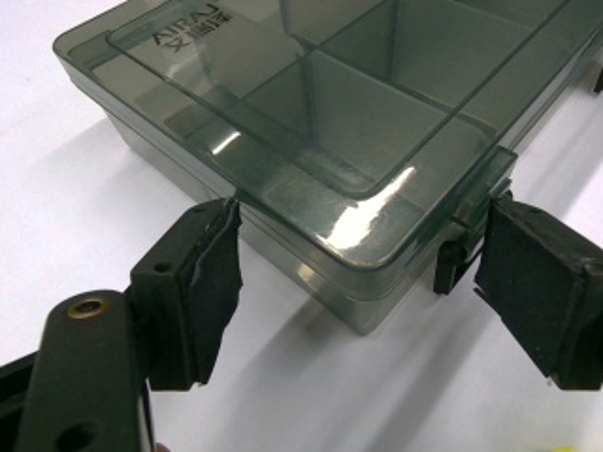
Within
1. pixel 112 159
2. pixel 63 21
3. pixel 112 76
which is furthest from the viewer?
pixel 63 21

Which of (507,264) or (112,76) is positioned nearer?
(507,264)

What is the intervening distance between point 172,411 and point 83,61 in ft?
0.36

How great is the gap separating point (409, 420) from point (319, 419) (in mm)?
23

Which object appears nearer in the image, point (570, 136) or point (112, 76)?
point (112, 76)

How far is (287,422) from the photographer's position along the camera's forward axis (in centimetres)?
10.7

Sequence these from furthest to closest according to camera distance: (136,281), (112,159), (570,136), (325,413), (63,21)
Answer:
(63,21), (112,159), (570,136), (325,413), (136,281)

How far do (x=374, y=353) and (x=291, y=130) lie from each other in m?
0.07

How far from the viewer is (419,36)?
0.11m

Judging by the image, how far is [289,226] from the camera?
91mm

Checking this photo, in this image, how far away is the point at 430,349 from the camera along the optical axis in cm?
11.2

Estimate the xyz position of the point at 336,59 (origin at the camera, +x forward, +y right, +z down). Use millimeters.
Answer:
(121, 11, -50)

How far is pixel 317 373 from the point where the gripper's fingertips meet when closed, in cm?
4.2

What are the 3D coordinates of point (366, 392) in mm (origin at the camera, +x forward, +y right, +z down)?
(108, 18, 45)

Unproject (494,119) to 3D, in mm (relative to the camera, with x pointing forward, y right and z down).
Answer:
(96, 47, -26)

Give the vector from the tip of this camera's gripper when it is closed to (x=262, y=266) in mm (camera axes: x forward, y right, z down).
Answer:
(24, -31, 11)

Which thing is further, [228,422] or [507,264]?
[228,422]

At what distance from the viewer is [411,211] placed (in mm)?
87

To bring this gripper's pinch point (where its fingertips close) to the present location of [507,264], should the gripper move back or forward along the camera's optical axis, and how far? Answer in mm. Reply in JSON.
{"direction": "back", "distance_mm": 27}

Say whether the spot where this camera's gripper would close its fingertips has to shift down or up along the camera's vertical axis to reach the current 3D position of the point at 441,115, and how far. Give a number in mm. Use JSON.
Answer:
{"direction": "up", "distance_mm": 30}

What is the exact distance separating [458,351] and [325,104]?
7.7 cm

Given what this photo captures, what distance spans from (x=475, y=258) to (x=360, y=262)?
53mm

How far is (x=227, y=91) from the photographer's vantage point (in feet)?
0.39

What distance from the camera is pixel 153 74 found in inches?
4.99

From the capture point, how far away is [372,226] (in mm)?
87

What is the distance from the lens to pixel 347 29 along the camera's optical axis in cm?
12.9

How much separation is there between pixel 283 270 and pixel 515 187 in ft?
0.28
